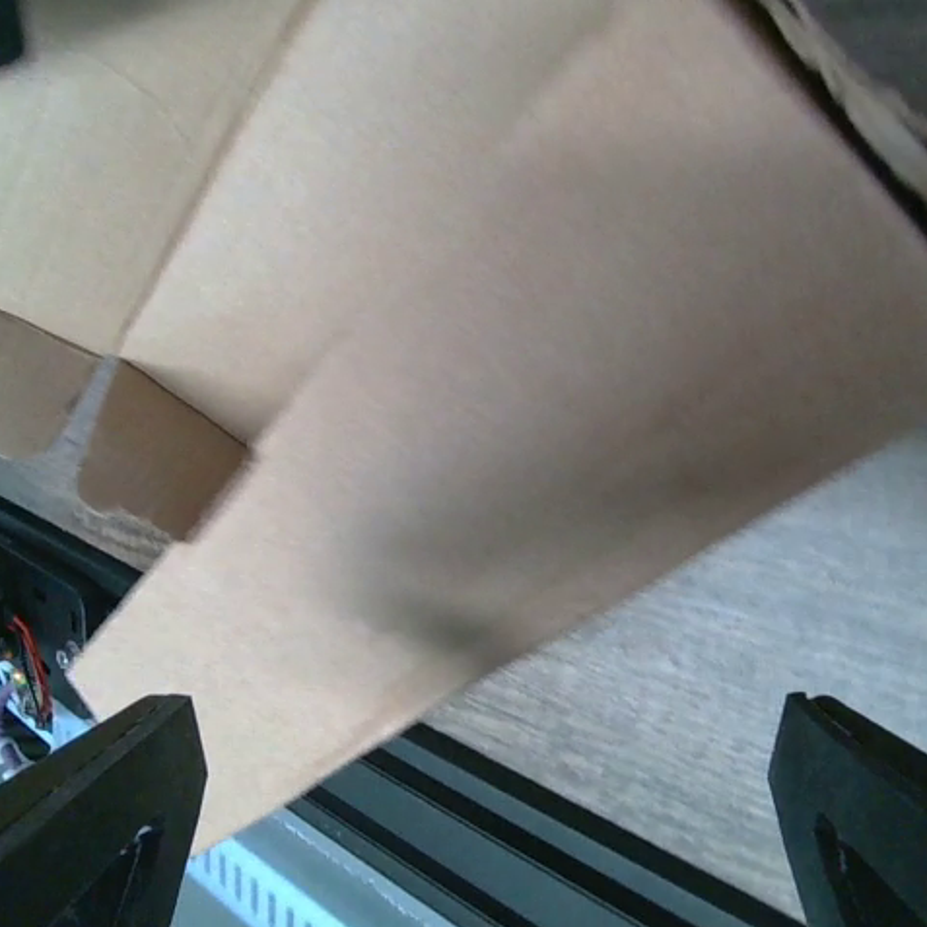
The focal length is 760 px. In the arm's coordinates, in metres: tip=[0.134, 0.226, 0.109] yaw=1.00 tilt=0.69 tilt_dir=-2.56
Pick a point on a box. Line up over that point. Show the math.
Box: at (482, 302)
Going straight down, the gripper lands at: (752, 557)
Offset right in the image ≈ -0.003 m
Offset up in the image ≈ 0.054 m
Image right, in the arm's axes = (cos(yaw), sin(yaw)) = (cos(1.00), sin(1.00)) = (0.540, 0.841)
Image up, in the arm's axes = (-sin(yaw), cos(yaw)) = (-0.841, 0.540)
Move = offset right * image right + offset up * image up = -0.003 * (0.540, 0.841) + 0.054 * (-0.841, 0.540) = (-0.047, 0.027) m
Goal = tip + move = (0.134, 0.226) + (-0.047, 0.027) = (0.087, 0.253) m
Length of the move = sqrt((-0.047)^2 + 0.027^2) = 0.054 m
Already lined up (within 0.02 m)? 0.054 >= 0.02, so no
